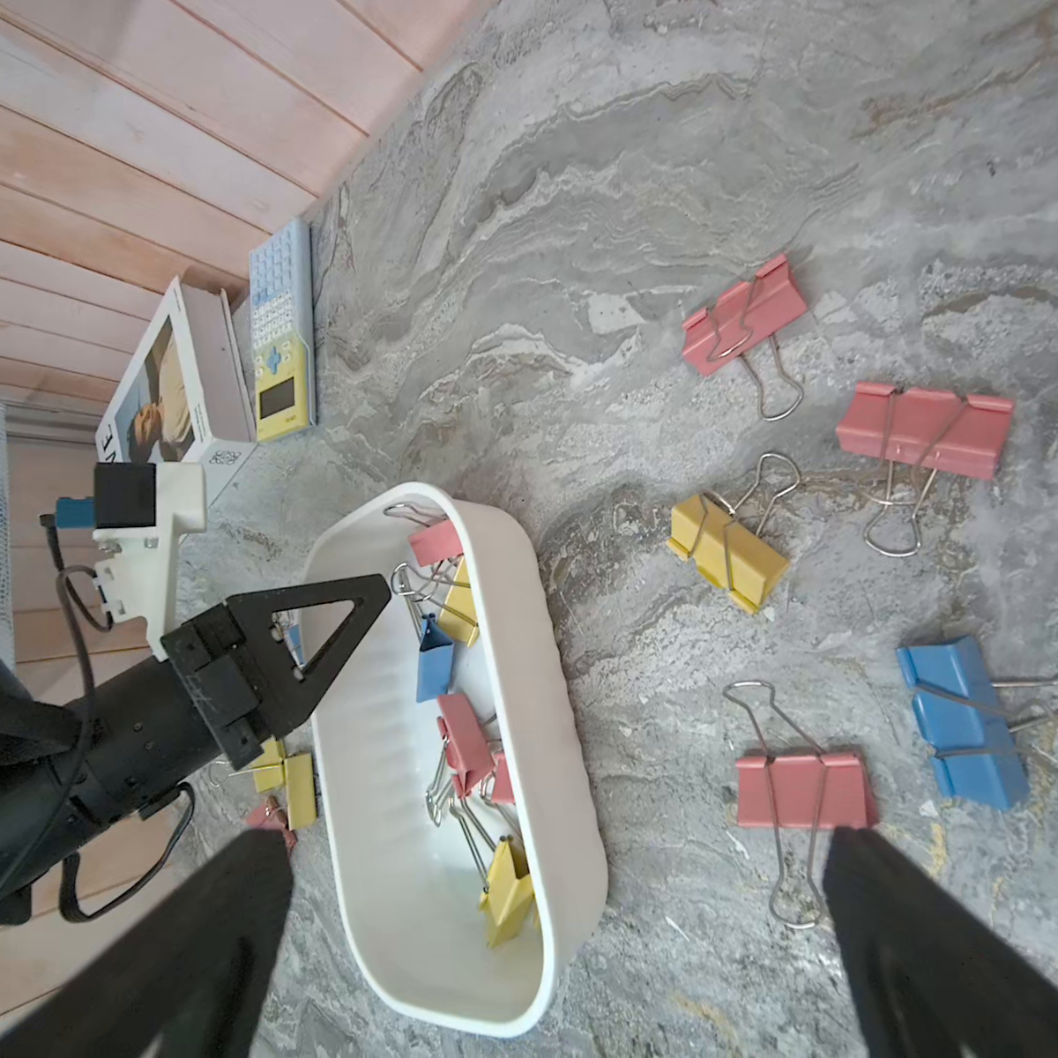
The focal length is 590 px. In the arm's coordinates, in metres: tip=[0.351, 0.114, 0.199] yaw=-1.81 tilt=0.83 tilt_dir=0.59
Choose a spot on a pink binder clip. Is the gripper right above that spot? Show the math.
Pink binder clip: pixel (757, 306)
Where the gripper would land: (851, 679)
Offset right in the picture ≈ -0.027 m
Offset up in the picture ≈ 0.143 m
Picture right, in the arm's axes = (cos(yaw), sin(yaw)) = (cos(-1.81), sin(-1.81)) = (-0.237, -0.972)
Picture up, in the arm's axes = (-sin(yaw), cos(yaw)) = (0.972, -0.237)
Move = offset right · picture right + offset up · picture up = -0.027 · (-0.237, -0.972) + 0.143 · (0.972, -0.237) = (0.145, -0.008) m
New position = tip + move = (0.351, 0.114) + (0.145, -0.008) = (0.496, 0.106) m
Length of the move = √(0.145² + (-0.008)²) = 0.145 m
Lined up (within 0.02 m)? 0.145 ≥ 0.02, so no
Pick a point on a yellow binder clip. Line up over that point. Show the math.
Yellow binder clip: pixel (740, 563)
Where the gripper would land: (851, 679)
Offset right in the picture ≈ -0.037 m
Offset up in the picture ≈ 0.043 m
Picture right, in the arm's axes = (cos(yaw), sin(yaw)) = (cos(-1.81), sin(-1.81)) = (-0.237, -0.972)
Picture up, in the arm's axes = (-sin(yaw), cos(yaw)) = (0.972, -0.237)
Move = offset right · picture right + offset up · picture up = -0.037 · (-0.237, -0.972) + 0.043 · (0.972, -0.237) = (0.051, 0.026) m
New position = tip + move = (0.351, 0.114) + (0.051, 0.026) = (0.402, 0.140) m
Length of the move = √(0.051² + 0.026²) = 0.057 m
Lined up to begin with (within 0.02 m)? 0.057 ≥ 0.02, so no
